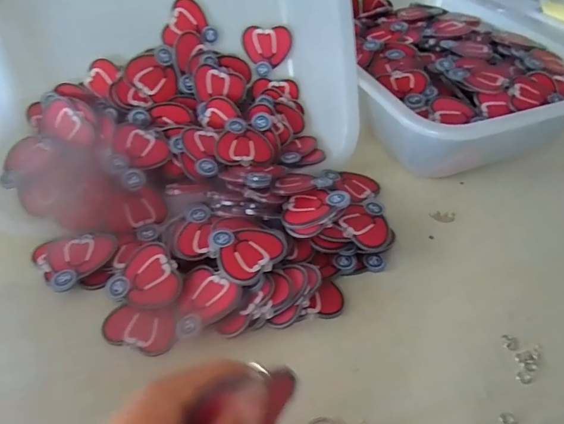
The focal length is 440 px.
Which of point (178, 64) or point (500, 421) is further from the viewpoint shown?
point (178, 64)

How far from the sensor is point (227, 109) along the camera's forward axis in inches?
16.60

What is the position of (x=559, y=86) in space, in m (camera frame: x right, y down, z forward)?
(0.267, -0.121, 0.420)

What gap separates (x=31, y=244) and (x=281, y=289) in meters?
0.208

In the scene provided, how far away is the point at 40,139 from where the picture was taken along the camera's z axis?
38.4cm

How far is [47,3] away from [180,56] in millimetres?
130

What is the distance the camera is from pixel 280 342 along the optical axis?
0.300 meters

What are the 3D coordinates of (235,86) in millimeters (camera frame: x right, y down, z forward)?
(-46, -124, 432)

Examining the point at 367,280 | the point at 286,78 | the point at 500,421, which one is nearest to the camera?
the point at 500,421

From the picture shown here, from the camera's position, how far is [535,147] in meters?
0.453

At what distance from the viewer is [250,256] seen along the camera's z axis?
31.8 cm

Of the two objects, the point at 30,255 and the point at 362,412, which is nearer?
the point at 362,412

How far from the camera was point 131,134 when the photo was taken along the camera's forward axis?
15.11 inches

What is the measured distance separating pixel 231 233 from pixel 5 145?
21.5cm

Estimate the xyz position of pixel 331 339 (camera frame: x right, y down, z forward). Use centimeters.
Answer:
(3.4, 8.8, 30.1)

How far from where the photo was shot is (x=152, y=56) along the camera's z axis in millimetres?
407

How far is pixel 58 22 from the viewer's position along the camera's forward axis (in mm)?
415

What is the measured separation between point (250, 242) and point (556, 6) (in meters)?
0.465

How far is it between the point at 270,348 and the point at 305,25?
0.298 metres

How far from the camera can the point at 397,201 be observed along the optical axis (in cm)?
40.5

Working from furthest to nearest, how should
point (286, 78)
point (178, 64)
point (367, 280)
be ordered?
point (286, 78)
point (178, 64)
point (367, 280)

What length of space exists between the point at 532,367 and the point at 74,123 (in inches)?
15.80

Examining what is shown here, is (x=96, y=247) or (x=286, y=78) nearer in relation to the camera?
(x=96, y=247)
